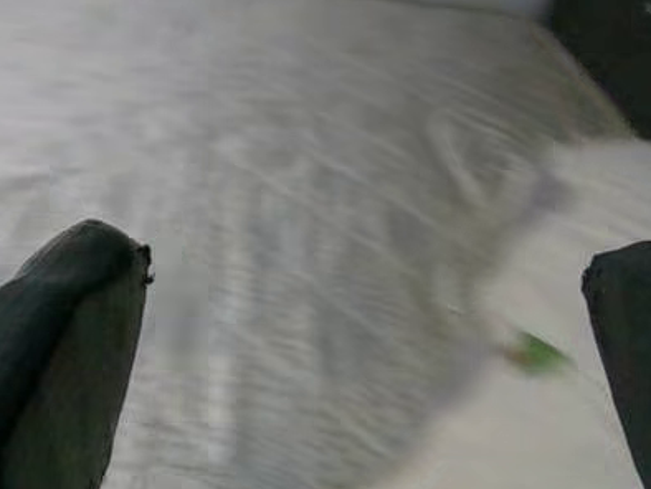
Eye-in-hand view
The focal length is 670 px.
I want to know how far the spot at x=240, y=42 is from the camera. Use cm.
Depth: 104.2cm.
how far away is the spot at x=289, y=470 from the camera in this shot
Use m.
Estimated at 0.466m.
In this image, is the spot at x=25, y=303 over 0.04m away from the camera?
Yes.
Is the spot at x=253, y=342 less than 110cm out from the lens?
Yes.
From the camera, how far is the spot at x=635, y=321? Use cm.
It's roughly 9.1cm from the lens.
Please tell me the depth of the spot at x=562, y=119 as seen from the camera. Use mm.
Its depth is about 1001mm.
